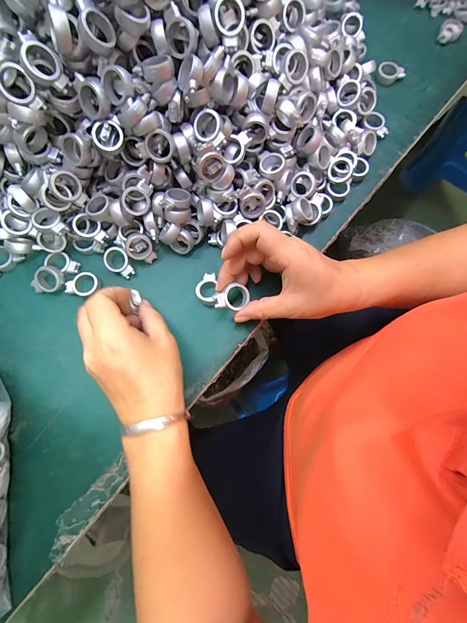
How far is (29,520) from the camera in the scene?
0.25 m

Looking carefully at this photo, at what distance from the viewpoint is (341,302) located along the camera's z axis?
25.1 cm

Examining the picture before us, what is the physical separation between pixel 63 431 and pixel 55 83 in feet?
0.98

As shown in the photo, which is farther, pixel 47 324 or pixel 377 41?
pixel 377 41

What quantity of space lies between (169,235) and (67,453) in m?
0.23

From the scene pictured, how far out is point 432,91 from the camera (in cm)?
34.8

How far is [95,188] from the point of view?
0.961ft

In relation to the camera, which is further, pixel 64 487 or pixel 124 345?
pixel 64 487

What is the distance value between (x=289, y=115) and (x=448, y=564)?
1.045ft

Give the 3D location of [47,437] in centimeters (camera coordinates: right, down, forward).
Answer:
(-17.4, 11.7, 26.7)

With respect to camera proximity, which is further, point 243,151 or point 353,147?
point 353,147

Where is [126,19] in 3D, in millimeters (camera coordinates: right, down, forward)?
(-81, -223, 218)

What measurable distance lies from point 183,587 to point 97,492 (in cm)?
11.5

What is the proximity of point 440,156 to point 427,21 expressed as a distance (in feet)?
2.31

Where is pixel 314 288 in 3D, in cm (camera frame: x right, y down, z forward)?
(6.8, -1.9, 23.8)

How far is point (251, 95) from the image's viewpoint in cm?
27.3

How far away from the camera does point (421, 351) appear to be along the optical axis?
0.703 feet

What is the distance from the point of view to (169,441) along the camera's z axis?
8.35 inches

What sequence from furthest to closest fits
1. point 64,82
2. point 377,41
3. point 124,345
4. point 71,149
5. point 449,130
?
1. point 449,130
2. point 377,41
3. point 71,149
4. point 64,82
5. point 124,345

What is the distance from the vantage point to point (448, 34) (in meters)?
0.36

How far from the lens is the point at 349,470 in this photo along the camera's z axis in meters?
0.19

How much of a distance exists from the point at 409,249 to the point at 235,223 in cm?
17.3

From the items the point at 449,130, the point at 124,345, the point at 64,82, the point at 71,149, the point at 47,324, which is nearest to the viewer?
the point at 124,345
